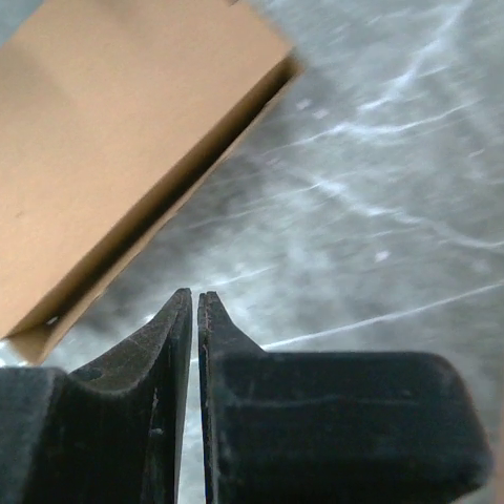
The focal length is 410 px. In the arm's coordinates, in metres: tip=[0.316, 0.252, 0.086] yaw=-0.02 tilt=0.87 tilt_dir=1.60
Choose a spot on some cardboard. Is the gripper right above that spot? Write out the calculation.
Cardboard: pixel (69, 149)
Spot straight below the gripper: (214, 276)
Offset right in the picture ≈ -0.060 m
Offset up in the picture ≈ 0.059 m
Picture right, in the arm's axes = (cos(yaw), sin(yaw)) = (cos(-0.02), sin(-0.02)) = (1.000, -0.020)
Picture up, in the arm's axes = (-sin(yaw), cos(yaw)) = (0.020, 1.000)
Move = offset right × picture right + offset up × picture up = -0.060 × (1.000, -0.020) + 0.059 × (0.020, 1.000) = (-0.059, 0.060) m
New position = tip + move = (0.316, 0.252) + (-0.059, 0.060) = (0.257, 0.312) m
Distance to move = √((-0.059)² + 0.060²) = 0.084 m
Lined up (within 0.02 m)? 0.084 ≥ 0.02, so no
